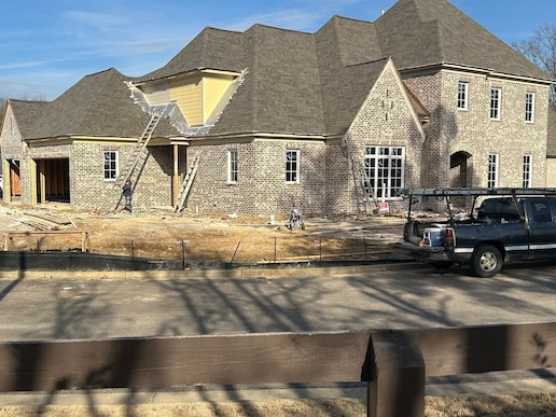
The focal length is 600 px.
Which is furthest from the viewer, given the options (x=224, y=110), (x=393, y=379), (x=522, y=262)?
(x=224, y=110)

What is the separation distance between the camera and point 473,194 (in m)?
13.8

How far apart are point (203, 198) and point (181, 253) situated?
1295 cm

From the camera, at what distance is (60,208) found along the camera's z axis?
30.6 meters

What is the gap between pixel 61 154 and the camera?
31479 mm

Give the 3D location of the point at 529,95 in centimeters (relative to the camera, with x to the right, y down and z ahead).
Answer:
(1493, -671, 3654)

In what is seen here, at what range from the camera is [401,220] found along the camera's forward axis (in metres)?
26.2

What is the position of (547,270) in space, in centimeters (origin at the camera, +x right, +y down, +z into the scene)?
(661, 154, 1502)

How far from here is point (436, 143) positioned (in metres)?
31.6

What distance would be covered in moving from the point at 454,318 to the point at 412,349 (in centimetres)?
779

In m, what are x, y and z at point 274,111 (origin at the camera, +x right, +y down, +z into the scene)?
(-0.19, -4.58, 28.56)

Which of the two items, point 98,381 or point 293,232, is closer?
point 98,381

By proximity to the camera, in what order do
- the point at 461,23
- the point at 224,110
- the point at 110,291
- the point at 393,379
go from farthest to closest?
the point at 461,23, the point at 224,110, the point at 110,291, the point at 393,379

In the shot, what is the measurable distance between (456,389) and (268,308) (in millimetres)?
4838

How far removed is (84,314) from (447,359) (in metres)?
8.50

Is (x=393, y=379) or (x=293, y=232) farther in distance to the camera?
(x=293, y=232)

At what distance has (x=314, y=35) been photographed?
35709 mm

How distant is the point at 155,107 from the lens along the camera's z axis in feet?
111

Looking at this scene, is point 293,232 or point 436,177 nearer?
point 293,232

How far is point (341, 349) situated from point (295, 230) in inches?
769

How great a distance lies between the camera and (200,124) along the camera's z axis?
30741 millimetres

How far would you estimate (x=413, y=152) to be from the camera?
30.9 metres

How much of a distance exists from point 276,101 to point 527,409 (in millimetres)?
24653
